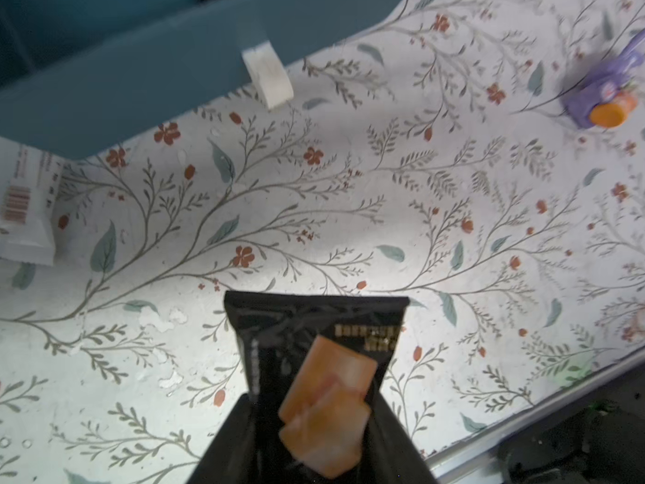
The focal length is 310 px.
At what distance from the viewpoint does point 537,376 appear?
28.3cm

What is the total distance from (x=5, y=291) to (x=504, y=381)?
370 mm

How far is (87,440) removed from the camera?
0.196 m

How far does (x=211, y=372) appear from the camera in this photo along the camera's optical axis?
214mm

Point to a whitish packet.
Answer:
(7, 203)

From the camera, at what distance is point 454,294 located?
265 mm

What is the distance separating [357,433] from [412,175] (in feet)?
0.709

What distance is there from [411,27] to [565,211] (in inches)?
8.46

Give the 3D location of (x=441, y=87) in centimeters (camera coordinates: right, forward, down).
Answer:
(10.2, 26.7, -12.6)

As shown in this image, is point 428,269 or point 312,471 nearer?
point 312,471

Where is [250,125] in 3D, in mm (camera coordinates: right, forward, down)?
(-53, 225, -80)

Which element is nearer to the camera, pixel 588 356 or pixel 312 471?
pixel 312 471

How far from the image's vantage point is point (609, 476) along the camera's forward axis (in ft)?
0.845

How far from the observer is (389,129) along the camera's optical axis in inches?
9.96

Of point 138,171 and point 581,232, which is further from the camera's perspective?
point 581,232

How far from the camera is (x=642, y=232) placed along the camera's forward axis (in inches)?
12.64

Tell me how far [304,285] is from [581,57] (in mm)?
347

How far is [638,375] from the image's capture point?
0.980 ft
